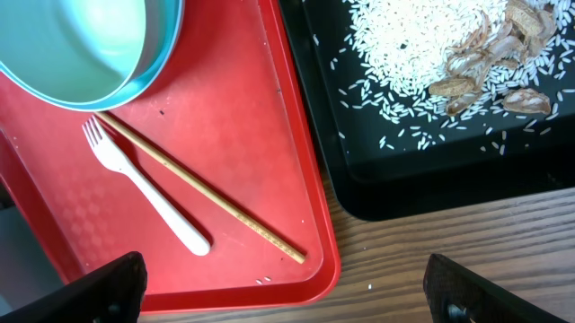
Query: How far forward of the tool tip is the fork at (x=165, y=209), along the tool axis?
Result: Estimated 14.8cm.
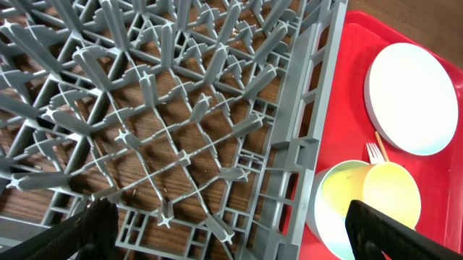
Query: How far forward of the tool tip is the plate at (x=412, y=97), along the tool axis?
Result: Estimated 30.2cm.
